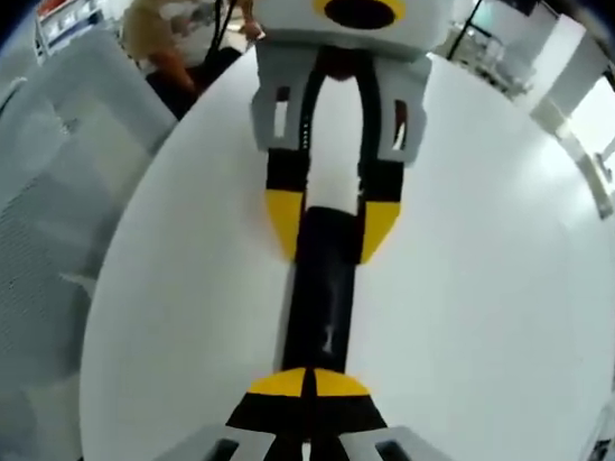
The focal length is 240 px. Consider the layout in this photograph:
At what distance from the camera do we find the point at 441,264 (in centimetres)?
16.9

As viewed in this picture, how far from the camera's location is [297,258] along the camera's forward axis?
0.150 metres

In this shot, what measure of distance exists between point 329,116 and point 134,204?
0.671 feet

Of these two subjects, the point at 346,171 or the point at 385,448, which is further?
the point at 346,171

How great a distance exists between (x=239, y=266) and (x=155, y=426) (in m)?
0.137

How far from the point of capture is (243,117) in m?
0.216

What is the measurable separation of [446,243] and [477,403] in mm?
145

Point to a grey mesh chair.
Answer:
(25,223)

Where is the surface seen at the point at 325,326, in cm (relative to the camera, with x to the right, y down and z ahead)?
(1.0, 5.4, 12.5)

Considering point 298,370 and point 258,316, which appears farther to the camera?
point 258,316

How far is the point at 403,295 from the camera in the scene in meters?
0.155

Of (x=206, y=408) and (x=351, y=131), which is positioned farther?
(x=351, y=131)

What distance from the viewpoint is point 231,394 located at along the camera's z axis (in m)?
0.116

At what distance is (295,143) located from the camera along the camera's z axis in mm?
116

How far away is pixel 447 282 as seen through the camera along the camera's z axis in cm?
16.3

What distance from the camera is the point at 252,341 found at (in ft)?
0.435

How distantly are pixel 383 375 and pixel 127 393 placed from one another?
0.185m

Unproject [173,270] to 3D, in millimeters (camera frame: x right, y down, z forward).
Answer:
(-94, 26, 145)
